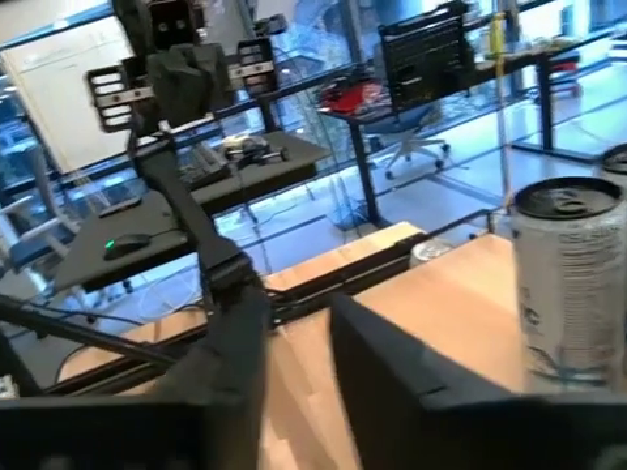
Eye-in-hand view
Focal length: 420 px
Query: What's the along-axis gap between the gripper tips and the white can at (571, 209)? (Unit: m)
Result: 0.13 meters.
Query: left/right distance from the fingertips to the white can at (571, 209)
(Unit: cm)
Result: Right 16 centimeters.
